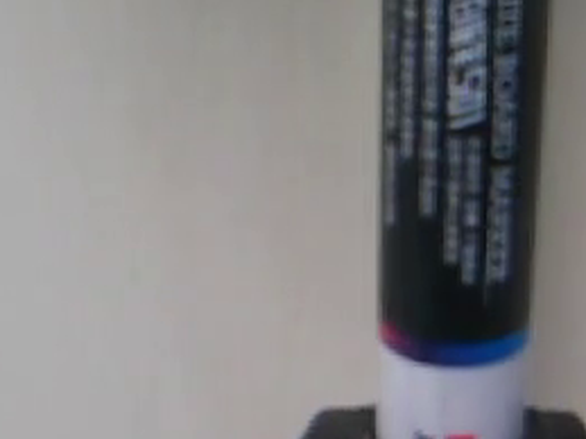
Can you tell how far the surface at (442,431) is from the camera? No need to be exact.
The surface at (442,431) sits about 96 millimetres away.
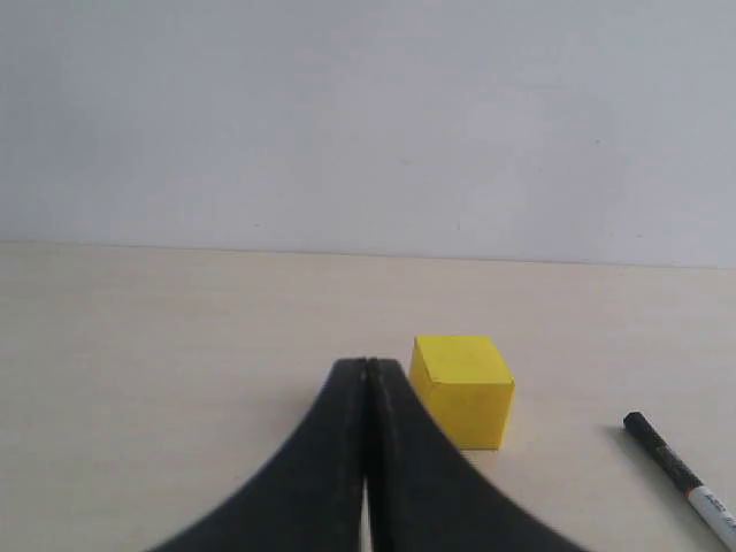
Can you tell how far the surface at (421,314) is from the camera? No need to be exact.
The surface at (421,314) sits about 578 millimetres away.
